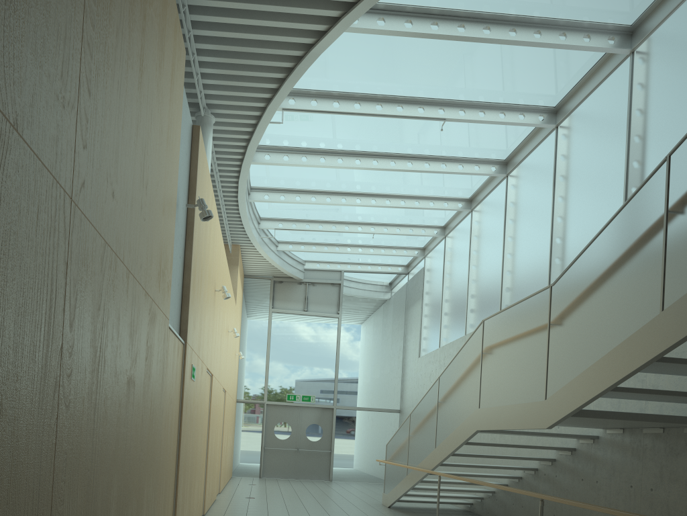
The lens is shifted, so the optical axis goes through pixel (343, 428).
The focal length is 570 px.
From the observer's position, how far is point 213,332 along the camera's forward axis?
787cm

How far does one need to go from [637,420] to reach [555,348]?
93 cm

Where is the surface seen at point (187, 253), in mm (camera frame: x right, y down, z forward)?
(-1473, -1652, 5383)

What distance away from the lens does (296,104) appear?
7.75m

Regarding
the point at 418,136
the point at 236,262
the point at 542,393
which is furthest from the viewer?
the point at 236,262

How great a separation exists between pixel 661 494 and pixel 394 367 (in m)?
11.4

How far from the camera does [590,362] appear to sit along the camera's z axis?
4.28 meters

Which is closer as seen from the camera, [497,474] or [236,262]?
[497,474]

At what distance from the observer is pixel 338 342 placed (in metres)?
16.4

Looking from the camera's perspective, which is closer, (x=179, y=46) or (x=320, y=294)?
(x=179, y=46)

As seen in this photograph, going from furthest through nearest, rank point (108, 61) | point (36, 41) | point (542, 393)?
1. point (542, 393)
2. point (108, 61)
3. point (36, 41)

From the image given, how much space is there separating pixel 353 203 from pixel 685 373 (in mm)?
8531

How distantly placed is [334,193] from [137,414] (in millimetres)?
9106

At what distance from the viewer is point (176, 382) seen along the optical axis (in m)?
5.08

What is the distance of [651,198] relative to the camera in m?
3.69

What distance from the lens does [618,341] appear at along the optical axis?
3952mm

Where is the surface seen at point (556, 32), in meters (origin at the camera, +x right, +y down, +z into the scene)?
(2.42, -4.49, 6.47)

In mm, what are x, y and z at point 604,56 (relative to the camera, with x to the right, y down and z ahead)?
(3201, -4572, 7001)

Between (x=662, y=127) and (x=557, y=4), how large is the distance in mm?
1753

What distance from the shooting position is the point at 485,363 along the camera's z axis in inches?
249

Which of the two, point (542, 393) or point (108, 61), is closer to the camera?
point (108, 61)

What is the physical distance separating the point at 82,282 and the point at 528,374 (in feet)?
13.4

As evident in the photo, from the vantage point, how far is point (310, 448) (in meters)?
16.3
